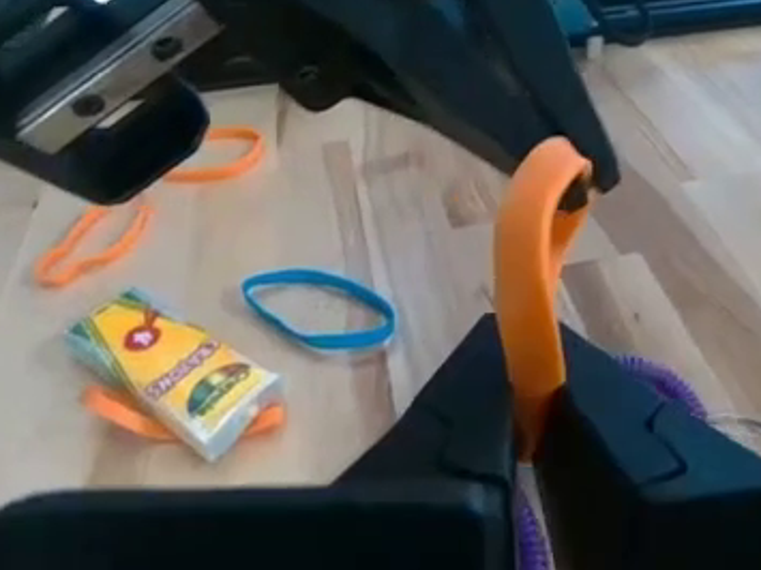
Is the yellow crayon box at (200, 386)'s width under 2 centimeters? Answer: No.
